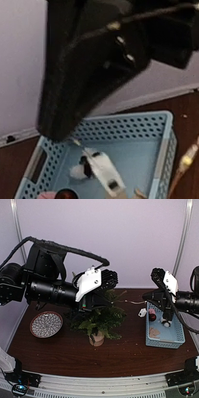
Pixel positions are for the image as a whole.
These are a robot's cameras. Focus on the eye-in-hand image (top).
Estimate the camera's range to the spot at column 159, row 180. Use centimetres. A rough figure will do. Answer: That's 48 cm.
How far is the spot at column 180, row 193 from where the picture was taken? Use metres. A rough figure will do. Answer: The spot at column 180, row 193 sits about 0.54 m away.
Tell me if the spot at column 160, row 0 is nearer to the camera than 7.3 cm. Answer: No.
